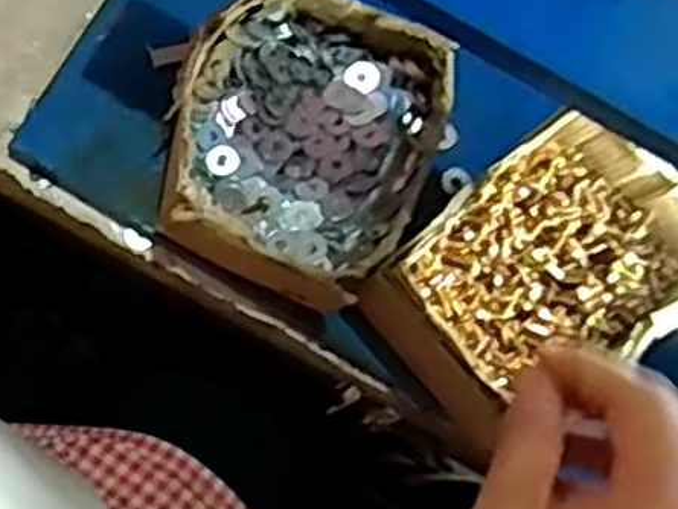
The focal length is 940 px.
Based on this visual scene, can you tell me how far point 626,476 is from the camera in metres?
0.33

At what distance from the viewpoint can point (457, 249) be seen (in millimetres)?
472

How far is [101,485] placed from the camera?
0.53 m

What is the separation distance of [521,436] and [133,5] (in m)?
0.28

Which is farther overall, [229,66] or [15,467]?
[229,66]

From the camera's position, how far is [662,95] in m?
0.35

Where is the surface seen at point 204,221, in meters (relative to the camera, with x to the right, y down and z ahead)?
(-0.060, -0.014, 0.412)

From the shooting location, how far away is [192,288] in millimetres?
469

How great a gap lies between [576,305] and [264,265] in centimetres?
14.7

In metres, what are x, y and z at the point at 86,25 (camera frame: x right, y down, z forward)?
(-0.130, -0.119, 0.470)

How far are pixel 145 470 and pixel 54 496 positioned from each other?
13.7 centimetres

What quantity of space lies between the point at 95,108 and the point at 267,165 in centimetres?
9.0

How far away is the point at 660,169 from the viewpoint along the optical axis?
1.560 feet

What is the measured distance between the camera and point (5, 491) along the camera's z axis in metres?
0.38

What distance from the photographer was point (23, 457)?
40.1cm

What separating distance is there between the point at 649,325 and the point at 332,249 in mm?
138

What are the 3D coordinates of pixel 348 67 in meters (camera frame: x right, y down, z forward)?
(0.000, -0.091, 0.477)

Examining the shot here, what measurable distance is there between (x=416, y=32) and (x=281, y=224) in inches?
4.26

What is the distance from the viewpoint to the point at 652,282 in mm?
493
